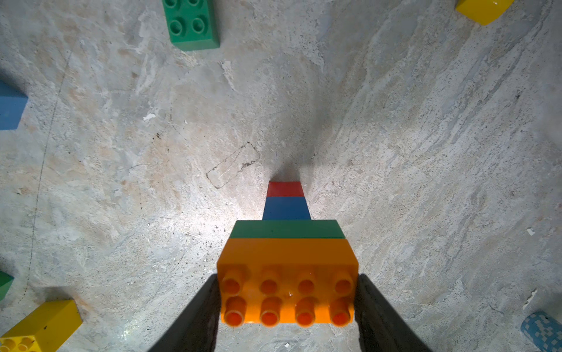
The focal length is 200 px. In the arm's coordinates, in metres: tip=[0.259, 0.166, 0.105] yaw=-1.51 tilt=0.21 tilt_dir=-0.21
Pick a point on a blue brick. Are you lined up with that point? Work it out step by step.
Blue brick: at (284, 208)
Spot straight below the gripper: (287, 286)
Offset right in the picture ≈ 0.001 m
Offset up in the picture ≈ 0.013 m
Picture right, in the arm's axes = (cos(yaw), sin(yaw)) = (cos(-1.51), sin(-1.51)) = (0.061, -0.998)
Picture up, in the arm's axes = (-sin(yaw), cos(yaw)) = (0.998, 0.061)
Move = offset right × picture right + offset up × picture up = 0.001 × (0.061, -0.998) + 0.013 × (0.998, 0.061) = (0.013, 0.000) m
New position = tip + move = (0.259, 0.166) + (0.013, 0.000) = (0.272, 0.166) m
Length of the move = √(0.013² + 0.000²) = 0.013 m
Lined up (within 0.02 m)? 0.013 < 0.02, so yes
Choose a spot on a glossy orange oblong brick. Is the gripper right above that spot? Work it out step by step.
Glossy orange oblong brick: at (289, 280)
Spot straight below the gripper: (287, 286)
Offset right in the picture ≈ 0.000 m
Offset up in the picture ≈ 0.008 m
Picture right, in the arm's axes = (cos(yaw), sin(yaw)) = (cos(-1.51), sin(-1.51)) = (0.061, -0.998)
Picture up, in the arm's axes = (-sin(yaw), cos(yaw)) = (0.998, 0.061)
Move = offset right × picture right + offset up × picture up = 0.000 × (0.061, -0.998) + 0.008 × (0.998, 0.061) = (0.008, 0.000) m
New position = tip + move = (0.259, 0.166) + (0.008, 0.000) = (0.267, 0.166) m
Length of the move = √(0.008² + 0.000²) = 0.008 m
Lined up (within 0.02 m)? 0.008 < 0.02, so yes
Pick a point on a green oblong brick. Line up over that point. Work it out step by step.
Green oblong brick: at (248, 229)
Spot straight below the gripper: (287, 286)
Offset right in the picture ≈ -0.020 m
Offset up in the picture ≈ 0.019 m
Picture right, in the arm's axes = (cos(yaw), sin(yaw)) = (cos(-1.51), sin(-1.51)) = (0.061, -0.998)
Picture up, in the arm's axes = (-sin(yaw), cos(yaw)) = (0.998, 0.061)
Move = offset right × picture right + offset up × picture up = -0.020 × (0.061, -0.998) + 0.019 × (0.998, 0.061) = (0.018, 0.021) m
New position = tip + move = (0.259, 0.166) + (0.018, 0.021) = (0.277, 0.187) m
Length of the move = √(0.018² + 0.021²) = 0.028 m
Lined up to begin with (within 0.02 m)? 0.028 ≥ 0.02, so no
